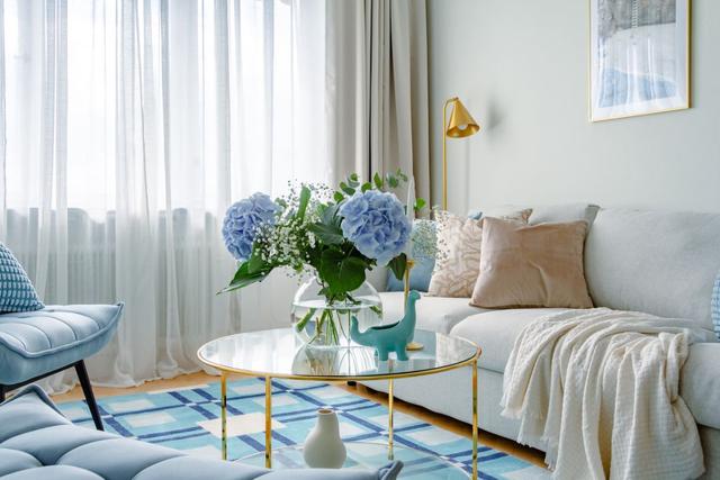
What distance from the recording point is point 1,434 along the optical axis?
1.15 meters

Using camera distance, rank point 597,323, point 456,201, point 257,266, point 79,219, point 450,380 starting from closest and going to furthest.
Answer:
point 257,266, point 597,323, point 450,380, point 79,219, point 456,201

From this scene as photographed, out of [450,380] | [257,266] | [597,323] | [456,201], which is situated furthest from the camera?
[456,201]

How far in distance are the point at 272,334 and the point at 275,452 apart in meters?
0.41

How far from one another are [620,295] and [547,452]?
35.3 inches

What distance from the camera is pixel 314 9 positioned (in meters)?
4.43

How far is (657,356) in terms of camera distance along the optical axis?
2.09 metres

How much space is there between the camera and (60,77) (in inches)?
142

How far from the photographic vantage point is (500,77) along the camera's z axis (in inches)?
162

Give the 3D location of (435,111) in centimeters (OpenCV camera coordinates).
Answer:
(46, -77, 462)

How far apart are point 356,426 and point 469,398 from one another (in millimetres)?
466

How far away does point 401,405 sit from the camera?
11.1 feet

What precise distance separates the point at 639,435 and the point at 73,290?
2758 millimetres

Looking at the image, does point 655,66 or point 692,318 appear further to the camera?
point 655,66

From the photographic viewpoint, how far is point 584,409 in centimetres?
217

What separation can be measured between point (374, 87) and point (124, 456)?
370 centimetres

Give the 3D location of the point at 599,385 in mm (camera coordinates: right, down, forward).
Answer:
(678, 412, 2174)

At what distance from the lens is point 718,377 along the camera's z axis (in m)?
1.98

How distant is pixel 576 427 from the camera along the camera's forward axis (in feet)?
7.26

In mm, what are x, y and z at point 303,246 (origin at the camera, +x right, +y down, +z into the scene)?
(-149, 18, 2006)

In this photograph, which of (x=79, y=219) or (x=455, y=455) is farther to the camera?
(x=79, y=219)

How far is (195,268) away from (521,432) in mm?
2200

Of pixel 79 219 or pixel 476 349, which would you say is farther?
pixel 79 219
